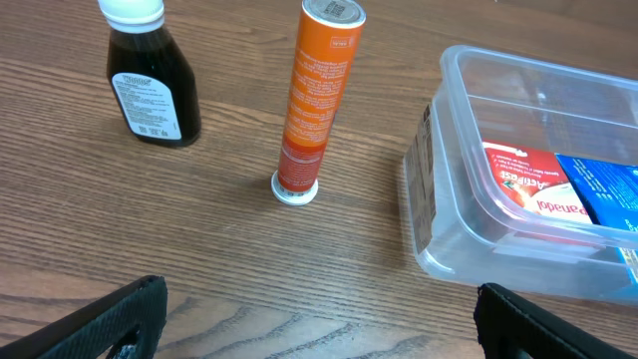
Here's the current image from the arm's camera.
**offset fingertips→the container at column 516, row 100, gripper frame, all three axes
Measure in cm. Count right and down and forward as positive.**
14, -2, 16

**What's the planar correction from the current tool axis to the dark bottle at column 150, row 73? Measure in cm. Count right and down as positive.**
-10, -5

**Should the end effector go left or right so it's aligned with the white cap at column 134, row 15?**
left

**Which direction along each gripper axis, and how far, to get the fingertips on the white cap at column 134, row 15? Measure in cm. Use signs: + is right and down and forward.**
-9, -8, 11

